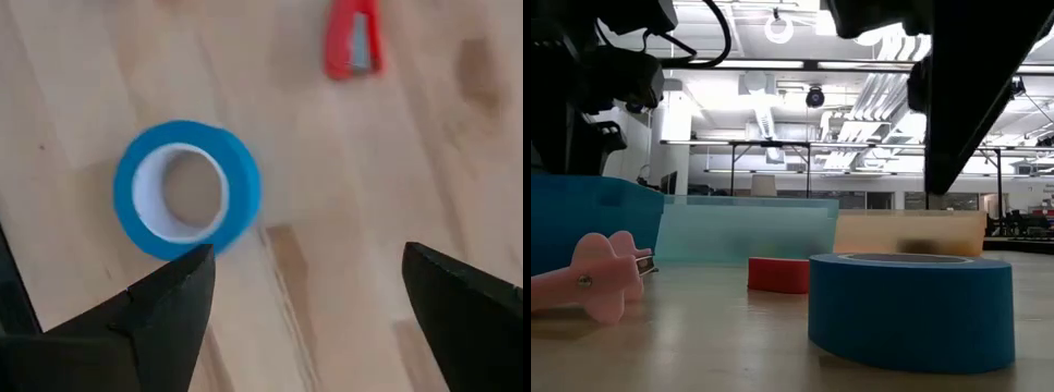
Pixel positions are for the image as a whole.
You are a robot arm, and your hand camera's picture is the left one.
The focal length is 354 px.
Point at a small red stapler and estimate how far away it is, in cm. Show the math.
Location: (351, 49)
Endpoints: (324, 40), (380, 40)
Span in pixels = 380 - 324 = 56 px
Physical span ≈ 2.3 cm
Distance = focal length × physical span / span in pixels = 354 × 2.3 / 56 = 14.5 cm
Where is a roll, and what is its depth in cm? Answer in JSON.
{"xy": [188, 189], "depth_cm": 17.8}
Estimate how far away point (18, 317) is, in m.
0.198
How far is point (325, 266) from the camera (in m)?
0.174
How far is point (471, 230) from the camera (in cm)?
16.3
